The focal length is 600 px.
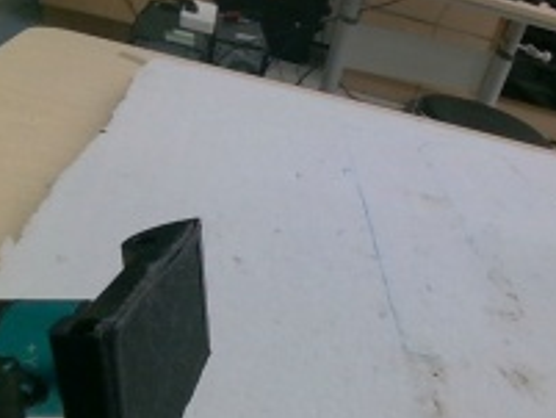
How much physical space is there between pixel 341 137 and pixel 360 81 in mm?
1676

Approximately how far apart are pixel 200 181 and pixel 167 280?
0.214 meters

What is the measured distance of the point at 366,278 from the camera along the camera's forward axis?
256mm

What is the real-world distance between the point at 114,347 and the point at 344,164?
0.300 meters

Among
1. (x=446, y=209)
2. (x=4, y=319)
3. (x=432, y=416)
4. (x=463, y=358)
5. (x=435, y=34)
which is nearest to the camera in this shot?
(x=4, y=319)

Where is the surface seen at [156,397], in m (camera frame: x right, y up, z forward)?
(-0.016, -0.026, 0.083)

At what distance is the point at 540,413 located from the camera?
20.3 centimetres

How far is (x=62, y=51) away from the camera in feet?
1.503

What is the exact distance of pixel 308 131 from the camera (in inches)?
15.62

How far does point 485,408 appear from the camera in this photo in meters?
0.199

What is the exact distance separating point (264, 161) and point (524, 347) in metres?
0.170

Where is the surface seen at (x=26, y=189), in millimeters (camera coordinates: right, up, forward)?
(-113, 8, 284)

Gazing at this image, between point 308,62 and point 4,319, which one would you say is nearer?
point 4,319

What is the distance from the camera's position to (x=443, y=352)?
221 millimetres

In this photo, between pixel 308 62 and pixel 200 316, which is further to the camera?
pixel 308 62

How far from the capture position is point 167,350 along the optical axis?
3.43 inches

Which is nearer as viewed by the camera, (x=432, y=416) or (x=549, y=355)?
(x=432, y=416)

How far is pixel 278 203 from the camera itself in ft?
0.978

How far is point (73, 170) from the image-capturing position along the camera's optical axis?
0.912ft

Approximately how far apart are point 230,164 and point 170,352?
240mm

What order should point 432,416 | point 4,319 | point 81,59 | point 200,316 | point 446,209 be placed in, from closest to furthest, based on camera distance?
point 4,319 < point 200,316 < point 432,416 < point 446,209 < point 81,59

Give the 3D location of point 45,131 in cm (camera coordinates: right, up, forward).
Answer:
(-12.5, 4.2, 34.0)

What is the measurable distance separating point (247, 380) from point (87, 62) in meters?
0.333
